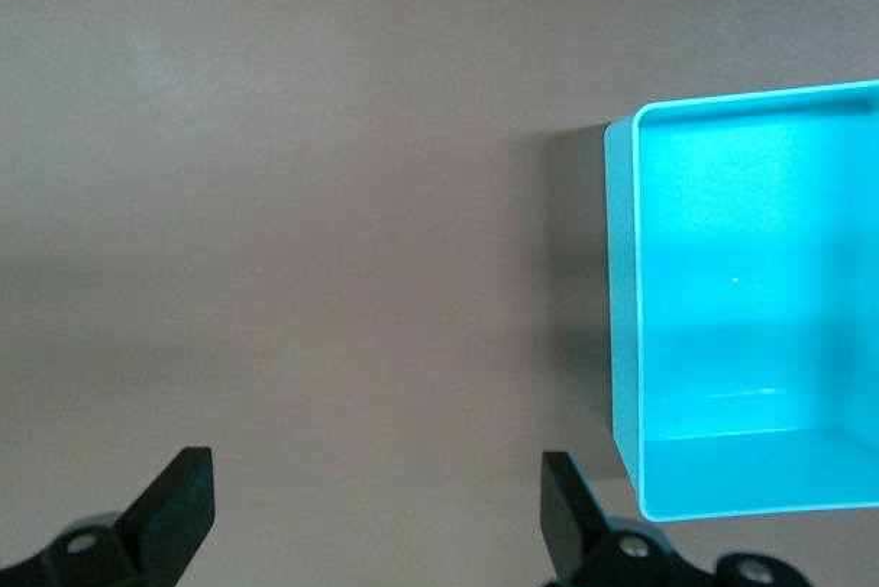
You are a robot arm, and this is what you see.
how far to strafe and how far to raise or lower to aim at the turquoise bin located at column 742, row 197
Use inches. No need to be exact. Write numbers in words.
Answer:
right twelve inches and up three inches
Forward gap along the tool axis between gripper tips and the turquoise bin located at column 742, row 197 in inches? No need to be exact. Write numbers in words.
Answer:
thirteen inches
